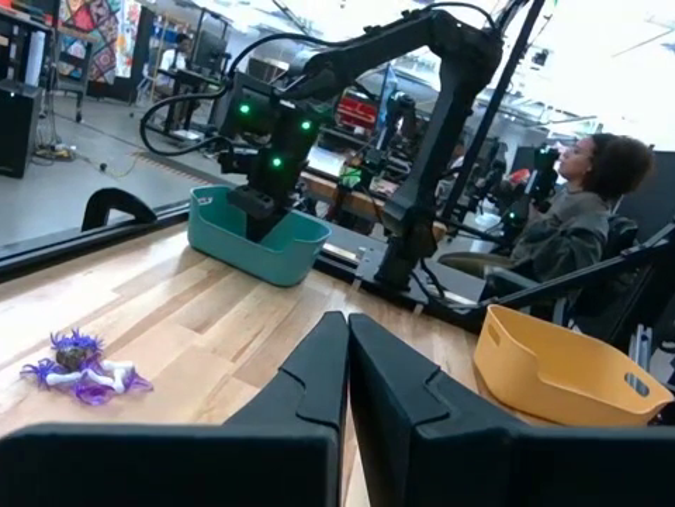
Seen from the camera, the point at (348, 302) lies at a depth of 0.69 meters.
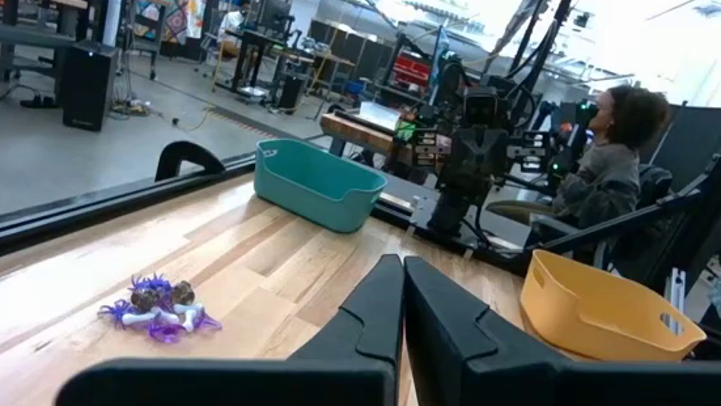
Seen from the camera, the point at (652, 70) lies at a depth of 4.47 meters.
